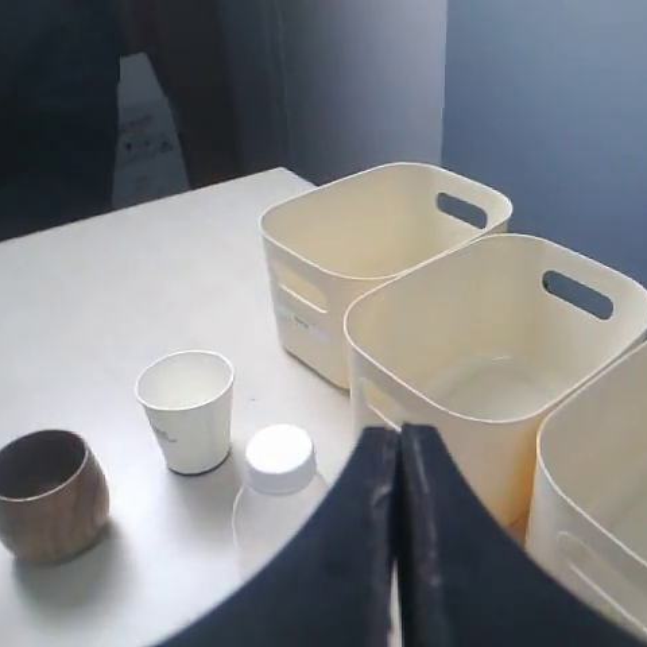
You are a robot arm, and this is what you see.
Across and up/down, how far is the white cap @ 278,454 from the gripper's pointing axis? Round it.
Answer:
0.07 m left, 0.15 m down
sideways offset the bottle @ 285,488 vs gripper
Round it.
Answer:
0.06 m left
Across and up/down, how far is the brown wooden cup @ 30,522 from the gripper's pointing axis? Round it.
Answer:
0.24 m left, 0.22 m down
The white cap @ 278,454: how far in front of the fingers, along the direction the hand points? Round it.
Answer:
0.22 m
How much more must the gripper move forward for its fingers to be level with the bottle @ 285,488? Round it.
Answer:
0.21 m
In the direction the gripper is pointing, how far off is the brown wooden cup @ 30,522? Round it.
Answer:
0.26 m
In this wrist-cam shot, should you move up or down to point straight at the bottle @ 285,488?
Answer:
Down
